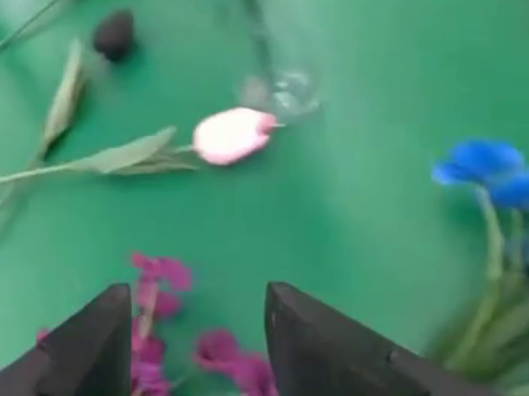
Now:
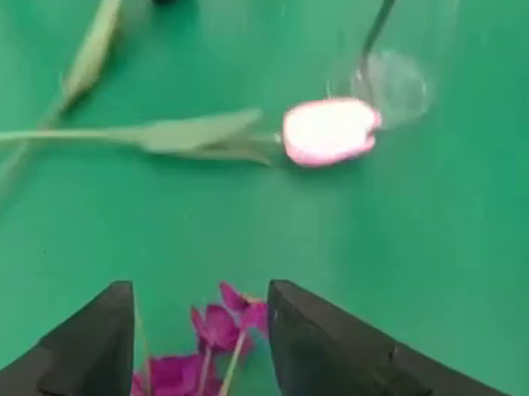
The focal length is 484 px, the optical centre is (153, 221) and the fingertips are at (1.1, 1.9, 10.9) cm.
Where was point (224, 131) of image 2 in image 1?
[152, 147]
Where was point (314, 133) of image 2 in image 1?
[219, 139]
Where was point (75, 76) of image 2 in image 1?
[49, 127]
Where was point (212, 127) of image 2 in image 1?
[142, 148]
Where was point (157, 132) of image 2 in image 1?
[104, 158]
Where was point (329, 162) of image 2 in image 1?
[236, 158]
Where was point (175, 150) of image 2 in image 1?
[121, 169]
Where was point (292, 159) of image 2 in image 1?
[208, 161]
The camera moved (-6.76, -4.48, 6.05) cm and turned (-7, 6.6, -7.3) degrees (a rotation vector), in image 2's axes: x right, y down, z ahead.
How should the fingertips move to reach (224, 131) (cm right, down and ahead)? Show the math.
Same point in image 1: (152, 147)
Lens distortion: small
Without the rotation = (152, 147) rotated by (7, -6.6, 7.3) degrees = (109, 81)
Shift in x = 109 - 224 = -115 px
Pixels from centre = 109 - 153 = -44 px
Depth = (focal length · move right - pixels from centre · move ahead) / shift = (484 · (-6.76) - (-44) · 6.05) / (-115) = (-3271.84 - (-266.2)) / (-115) = -3005.64 / (-115) = 26.1 cm
Right of the camera = (x - centre x) · depth / focal length = (224 - 153) · 26.1 / 484 = 3.8 cm
Down from the camera = (y - centre y) · depth / focal length = (131 - 221) · 26.1 / 484 = -4.9 cm
Offset = (right, down, depth) - fingertips = (3.8, -4.9, 26.1) - (1.1, 1.9, 10.9) = (2.7, -6.8, 15.2) cm
Would closing now pinch that exact spot? no
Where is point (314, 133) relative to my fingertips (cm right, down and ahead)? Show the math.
Same point in image 1: (219, 139)
Lens distortion: small
Without the rotation = (219, 139) rotated by (7, -6.6, 7.3) degrees = (178, 84)
Shift in x = 178 - 314 = -136 px
Pixels from centre = 178 - 153 = 25 px
Depth = (focal length · move right - pixels from centre · move ahead) / shift = (484 · (-6.76) - 25 · 6.05) / (-136) = (-3271.84 - 151.25) / (-136) = -3423.09 / (-136) = 25.2 cm
Right of the camera = (x - centre x) · depth / focal length = (314 - 153) · 25.2 / 484 = 8.4 cm
Down from the camera = (y - centre y) · depth / focal length = (133 - 221) · 25.2 / 484 = -4.6 cm
Offset = (right, down, depth) - fingertips = (8.4, -4.6, 25.2) - (1.1, 1.9, 10.9) = (7.3, -6.5, 14.3) cm
Would closing now pinch that exact spot? no
